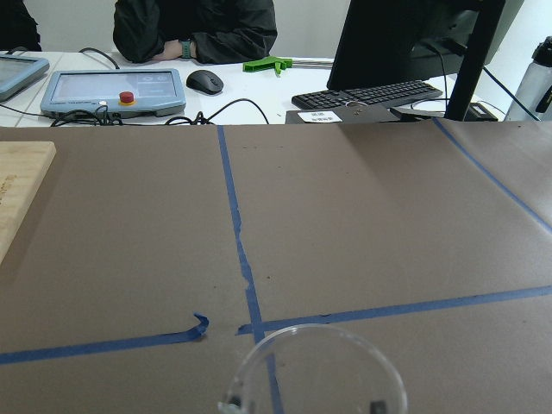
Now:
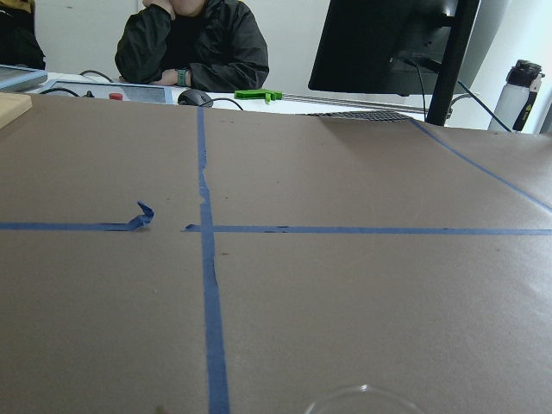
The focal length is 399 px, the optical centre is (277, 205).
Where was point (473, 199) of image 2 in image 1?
[500, 244]
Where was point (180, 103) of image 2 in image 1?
[189, 87]
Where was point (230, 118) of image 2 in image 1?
[252, 142]
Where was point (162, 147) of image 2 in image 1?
[194, 201]
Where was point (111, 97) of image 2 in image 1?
[122, 98]
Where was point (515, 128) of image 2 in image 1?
[538, 110]
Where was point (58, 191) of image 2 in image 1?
[112, 289]
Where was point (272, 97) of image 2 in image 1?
[282, 67]
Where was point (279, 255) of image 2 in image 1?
[327, 359]
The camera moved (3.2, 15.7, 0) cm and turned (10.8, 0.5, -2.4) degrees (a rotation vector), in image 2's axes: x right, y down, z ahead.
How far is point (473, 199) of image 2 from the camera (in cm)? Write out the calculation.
In image 1: (500, 244)
Lens distortion: small
Without the rotation = (500, 244) rotated by (-10.8, -0.5, 2.4) degrees = (501, 332)
Parallax in y = 332 - 199 = 133 px
Pixels from centre = 332 - 205 = 127 px
Depth = (focal length · move down - pixels from centre · move ahead) / parallax = (399 · 15.7 - 127 · 0) / 133 = (6264.3 - 0) / 133 = 6264.3 / 133 = 47.1 cm
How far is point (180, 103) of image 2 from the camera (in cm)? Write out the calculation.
In image 1: (189, 87)
Lens distortion: small
Without the rotation = (189, 87) rotated by (-10.8, -0.5, 2.4) degrees = (192, 162)
Parallax in y = 162 - 103 = 59 px
Pixels from centre = 162 - 205 = -43 px
Depth = (focal length · move down - pixels from centre · move ahead) / parallax = (399 · 15.7 - (-43) · 0) / 59 = (6264.3 - 0) / 59 = 6264.3 / 59 = 106.2 cm
